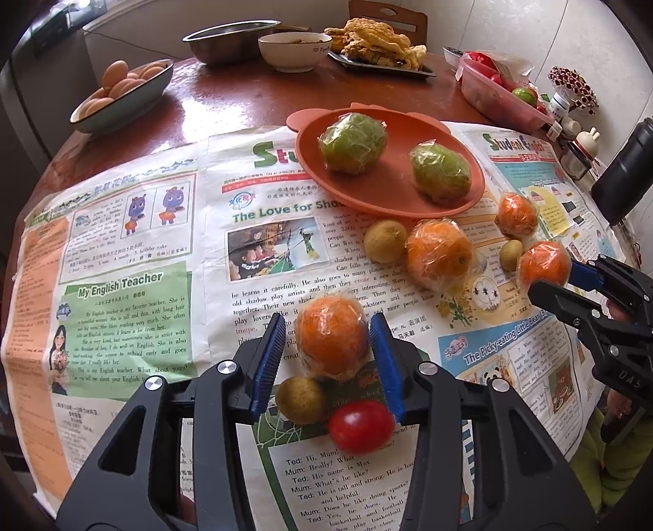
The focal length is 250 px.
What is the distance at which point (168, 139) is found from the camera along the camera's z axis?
20.7cm

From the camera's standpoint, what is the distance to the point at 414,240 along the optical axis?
0.13 m

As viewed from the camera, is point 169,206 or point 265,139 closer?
point 169,206

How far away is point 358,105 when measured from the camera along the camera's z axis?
0.682 ft

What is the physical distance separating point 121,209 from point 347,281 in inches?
7.54

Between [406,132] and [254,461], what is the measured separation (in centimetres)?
27.9

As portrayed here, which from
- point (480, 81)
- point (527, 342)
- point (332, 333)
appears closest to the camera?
point (332, 333)

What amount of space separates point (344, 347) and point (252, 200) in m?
0.12

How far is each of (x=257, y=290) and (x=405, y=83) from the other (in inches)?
15.94

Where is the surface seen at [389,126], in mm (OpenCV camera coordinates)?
(60, -130, 213)

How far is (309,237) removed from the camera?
0.16 metres

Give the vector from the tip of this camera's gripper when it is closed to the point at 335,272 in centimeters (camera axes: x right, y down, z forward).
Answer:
(0.5, -2.8, 1.9)

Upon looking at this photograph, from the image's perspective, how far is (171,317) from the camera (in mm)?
125

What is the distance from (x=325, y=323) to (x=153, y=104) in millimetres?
379

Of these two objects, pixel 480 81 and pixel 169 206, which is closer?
pixel 169 206

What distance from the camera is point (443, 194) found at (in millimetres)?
166

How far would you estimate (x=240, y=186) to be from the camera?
0.17 m

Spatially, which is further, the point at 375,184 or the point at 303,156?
the point at 375,184

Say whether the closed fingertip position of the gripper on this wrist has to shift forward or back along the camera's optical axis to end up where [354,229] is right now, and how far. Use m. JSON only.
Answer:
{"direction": "forward", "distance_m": 0.035}

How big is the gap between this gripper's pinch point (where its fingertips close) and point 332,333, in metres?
0.03

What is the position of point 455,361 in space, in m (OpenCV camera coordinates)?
(0.077, 0.060, 0.128)

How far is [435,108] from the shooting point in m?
0.29

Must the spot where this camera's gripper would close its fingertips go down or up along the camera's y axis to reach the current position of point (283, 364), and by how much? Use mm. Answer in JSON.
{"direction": "down", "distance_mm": 19}

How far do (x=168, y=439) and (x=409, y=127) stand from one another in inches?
10.81

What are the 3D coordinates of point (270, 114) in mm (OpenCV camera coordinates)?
(-60, -158, 235)

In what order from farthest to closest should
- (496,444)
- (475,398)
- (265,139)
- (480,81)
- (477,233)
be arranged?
1. (480,81)
2. (265,139)
3. (477,233)
4. (475,398)
5. (496,444)

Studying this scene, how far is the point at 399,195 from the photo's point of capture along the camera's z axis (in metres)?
0.18
